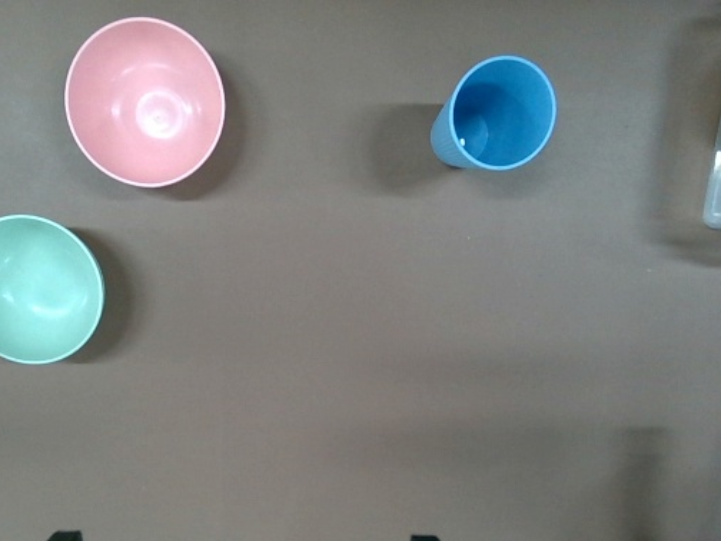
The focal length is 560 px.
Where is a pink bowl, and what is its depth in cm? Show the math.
Pixel: (143, 85)
Opposite edges: (65, 102), (223, 102)
Size in pixels = 223 - 65 = 158 px
True size ≈ 13.5 cm
Distance = focal length · true size / size in pixels = 560 · 13.5 / 158 = 47.8 cm
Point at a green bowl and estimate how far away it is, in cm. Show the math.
Pixel: (29, 282)
Opposite edges: (28, 215), (28, 362)
Size in pixels = 362 - 215 = 147 px
True size ≈ 13.6 cm
Distance = focal length · true size / size in pixels = 560 · 13.6 / 147 = 51.8 cm
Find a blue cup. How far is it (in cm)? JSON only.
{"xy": [495, 122], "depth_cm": 50.5}
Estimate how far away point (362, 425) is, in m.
0.58
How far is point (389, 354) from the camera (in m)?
0.57
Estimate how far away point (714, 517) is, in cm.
61.4
